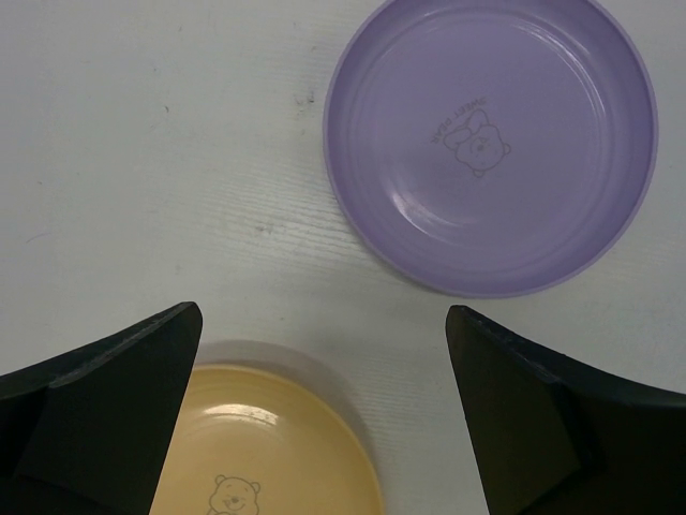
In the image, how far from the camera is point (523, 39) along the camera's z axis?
0.269 m

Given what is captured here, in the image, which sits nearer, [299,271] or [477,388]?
[477,388]

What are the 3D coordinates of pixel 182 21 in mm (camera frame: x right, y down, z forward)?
(-103, -160, 273)

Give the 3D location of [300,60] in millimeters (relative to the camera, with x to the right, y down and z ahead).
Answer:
(-25, -133, 272)

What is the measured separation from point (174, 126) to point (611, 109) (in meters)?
0.283

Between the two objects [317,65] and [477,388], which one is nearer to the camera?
[477,388]

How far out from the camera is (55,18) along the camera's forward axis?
274mm

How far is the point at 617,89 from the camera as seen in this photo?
260 millimetres

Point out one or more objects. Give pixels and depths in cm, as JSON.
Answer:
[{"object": "yellow plate", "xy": [268, 445], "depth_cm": 26.8}]

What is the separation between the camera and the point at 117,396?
0.094m

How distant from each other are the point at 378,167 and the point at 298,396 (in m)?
0.152

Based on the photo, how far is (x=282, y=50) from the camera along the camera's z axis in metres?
0.272

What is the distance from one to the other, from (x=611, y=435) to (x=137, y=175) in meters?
0.286

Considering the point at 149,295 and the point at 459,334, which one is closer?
the point at 459,334

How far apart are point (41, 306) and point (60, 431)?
24.7 centimetres

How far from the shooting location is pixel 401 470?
10.71 inches

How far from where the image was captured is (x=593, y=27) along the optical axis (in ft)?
0.838

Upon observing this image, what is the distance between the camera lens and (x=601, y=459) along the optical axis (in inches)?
2.49
